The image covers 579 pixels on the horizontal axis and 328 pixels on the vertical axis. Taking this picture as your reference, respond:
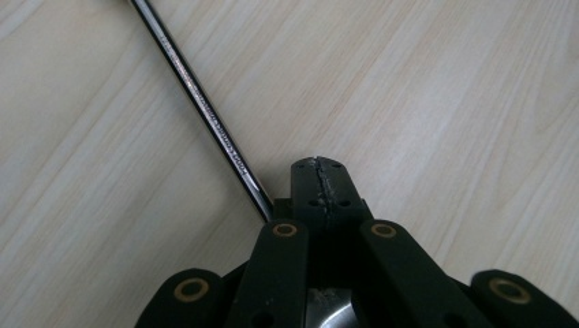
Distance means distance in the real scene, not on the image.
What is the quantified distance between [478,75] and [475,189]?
0.168 feet

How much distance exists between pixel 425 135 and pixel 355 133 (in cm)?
3.1

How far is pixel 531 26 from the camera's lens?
140mm

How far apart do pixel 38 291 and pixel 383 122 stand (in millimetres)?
139

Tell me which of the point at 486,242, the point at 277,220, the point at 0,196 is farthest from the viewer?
the point at 486,242

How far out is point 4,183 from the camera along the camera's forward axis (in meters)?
0.10

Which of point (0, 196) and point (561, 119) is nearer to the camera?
point (0, 196)

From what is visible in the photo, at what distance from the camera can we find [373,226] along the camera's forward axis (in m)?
0.07

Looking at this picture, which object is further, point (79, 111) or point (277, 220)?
point (79, 111)

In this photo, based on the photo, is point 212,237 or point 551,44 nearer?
point 212,237

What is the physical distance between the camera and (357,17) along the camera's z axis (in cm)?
12.7

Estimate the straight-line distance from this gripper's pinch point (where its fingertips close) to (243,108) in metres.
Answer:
0.04

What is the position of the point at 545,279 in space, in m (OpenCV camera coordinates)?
(0.111, 0.050, 0.128)

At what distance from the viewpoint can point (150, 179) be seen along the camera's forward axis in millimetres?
108

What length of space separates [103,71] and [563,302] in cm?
21.2

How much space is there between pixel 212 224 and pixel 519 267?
0.430 feet

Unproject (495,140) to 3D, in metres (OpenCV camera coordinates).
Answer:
(0.091, -0.011, 0.131)

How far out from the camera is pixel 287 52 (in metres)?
0.12

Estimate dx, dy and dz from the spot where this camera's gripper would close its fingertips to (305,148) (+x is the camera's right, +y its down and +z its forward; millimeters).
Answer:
(-3, -14, 4)

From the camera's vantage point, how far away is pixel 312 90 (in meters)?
0.12

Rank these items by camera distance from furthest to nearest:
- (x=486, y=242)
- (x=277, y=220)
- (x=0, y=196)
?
(x=486, y=242) > (x=0, y=196) > (x=277, y=220)

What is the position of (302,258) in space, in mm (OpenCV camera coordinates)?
(3, 19, 61)

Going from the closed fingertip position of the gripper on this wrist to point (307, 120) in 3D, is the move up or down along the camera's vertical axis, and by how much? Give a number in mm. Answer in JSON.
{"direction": "up", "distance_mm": 25}

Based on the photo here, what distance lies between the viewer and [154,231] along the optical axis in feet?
0.35

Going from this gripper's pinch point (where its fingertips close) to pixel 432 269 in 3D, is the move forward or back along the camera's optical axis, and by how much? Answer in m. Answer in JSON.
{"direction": "back", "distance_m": 0.056}

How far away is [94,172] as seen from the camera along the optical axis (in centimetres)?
10.5

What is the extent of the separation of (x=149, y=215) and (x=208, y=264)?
2.8 centimetres
